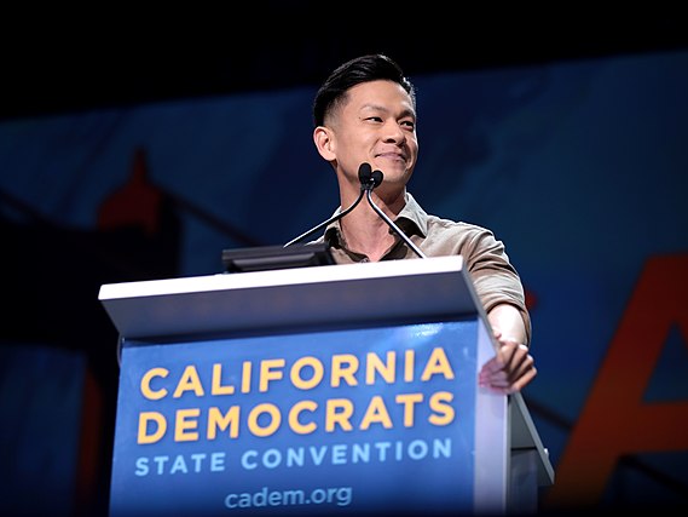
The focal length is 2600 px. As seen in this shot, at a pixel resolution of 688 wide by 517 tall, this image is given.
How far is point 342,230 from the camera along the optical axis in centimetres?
537

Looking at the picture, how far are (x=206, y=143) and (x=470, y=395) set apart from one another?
5618 mm

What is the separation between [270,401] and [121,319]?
294mm

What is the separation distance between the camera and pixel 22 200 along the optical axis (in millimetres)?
9110

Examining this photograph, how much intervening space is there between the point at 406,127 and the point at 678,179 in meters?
2.55

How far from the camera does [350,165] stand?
17.4 feet

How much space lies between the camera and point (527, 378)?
135 inches

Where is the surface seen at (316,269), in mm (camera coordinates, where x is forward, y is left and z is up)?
(3418, 36, -14)

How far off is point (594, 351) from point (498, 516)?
537cm

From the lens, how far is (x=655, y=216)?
7674 mm

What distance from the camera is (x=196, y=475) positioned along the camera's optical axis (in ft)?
11.1

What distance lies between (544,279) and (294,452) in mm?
4440

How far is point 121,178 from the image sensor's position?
29.3 ft

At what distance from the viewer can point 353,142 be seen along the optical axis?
532cm

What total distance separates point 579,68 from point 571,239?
2.07 ft

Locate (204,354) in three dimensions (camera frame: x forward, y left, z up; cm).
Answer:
(352, 19, -13)

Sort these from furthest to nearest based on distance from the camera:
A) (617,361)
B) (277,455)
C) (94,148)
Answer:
(94,148)
(617,361)
(277,455)

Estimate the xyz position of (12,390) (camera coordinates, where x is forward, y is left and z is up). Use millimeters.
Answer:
(8704, 1108, -441)

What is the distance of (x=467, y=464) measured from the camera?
320 cm

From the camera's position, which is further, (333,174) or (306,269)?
(333,174)

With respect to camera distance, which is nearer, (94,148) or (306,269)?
(306,269)

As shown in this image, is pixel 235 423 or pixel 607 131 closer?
pixel 235 423

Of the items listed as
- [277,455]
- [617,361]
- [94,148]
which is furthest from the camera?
[94,148]
